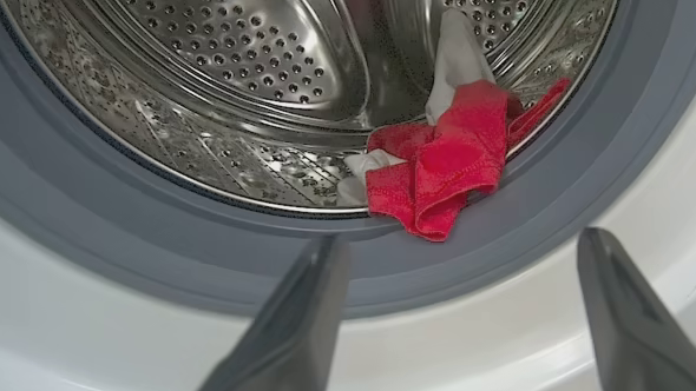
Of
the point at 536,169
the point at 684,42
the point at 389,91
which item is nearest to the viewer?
the point at 684,42

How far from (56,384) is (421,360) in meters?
0.178

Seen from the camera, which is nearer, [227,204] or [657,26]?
[657,26]

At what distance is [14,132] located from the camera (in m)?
0.261

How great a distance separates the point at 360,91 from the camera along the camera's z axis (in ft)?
1.927

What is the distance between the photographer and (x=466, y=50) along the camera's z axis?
17.96 inches

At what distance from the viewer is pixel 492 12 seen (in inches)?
21.08

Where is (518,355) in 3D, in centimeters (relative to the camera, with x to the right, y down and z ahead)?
(9.3, 8.9, 30.9)

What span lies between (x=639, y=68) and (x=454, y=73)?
0.207m

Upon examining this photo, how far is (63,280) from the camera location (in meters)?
0.279

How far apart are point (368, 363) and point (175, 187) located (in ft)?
0.459

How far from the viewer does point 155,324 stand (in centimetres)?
29.5

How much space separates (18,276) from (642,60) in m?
0.289

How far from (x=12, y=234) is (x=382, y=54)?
0.374 meters

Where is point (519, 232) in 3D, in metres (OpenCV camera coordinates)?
(0.087, 0.019, 0.286)

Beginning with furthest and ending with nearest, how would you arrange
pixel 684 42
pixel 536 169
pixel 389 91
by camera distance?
pixel 389 91 > pixel 536 169 > pixel 684 42

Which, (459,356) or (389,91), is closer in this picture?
(459,356)

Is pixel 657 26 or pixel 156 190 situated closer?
pixel 657 26

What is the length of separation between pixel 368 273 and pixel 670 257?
6.15 inches

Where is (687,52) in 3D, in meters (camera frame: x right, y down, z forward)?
(0.145, -0.063, 0.224)

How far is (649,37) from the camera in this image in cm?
24.0

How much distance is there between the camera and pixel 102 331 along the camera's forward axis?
0.293 metres

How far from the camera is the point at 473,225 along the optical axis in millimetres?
304
